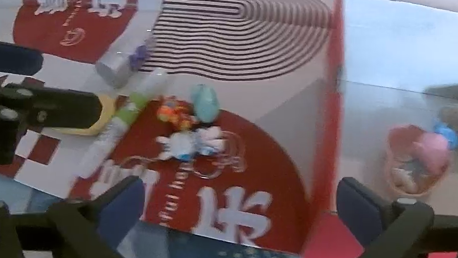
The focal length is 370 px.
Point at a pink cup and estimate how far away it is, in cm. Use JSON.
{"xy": [413, 160], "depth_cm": 29.8}
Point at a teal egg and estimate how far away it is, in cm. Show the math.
Location: (206, 102)
Edges: (201, 84), (210, 123)
Size in the image = sqrt((210 - 201)^2 + (123 - 84)^2) = 40 px
Actual size ≈ 3.8 cm
Depth = focal length * actual size / size in the image = 370 * 3.8 / 40 = 35.1 cm
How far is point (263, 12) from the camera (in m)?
0.458
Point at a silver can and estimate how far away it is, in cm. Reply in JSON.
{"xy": [115, 67], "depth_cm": 37.2}
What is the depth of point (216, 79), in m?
0.399
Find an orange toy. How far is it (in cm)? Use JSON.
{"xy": [176, 115], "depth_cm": 34.2}
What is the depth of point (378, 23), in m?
0.332
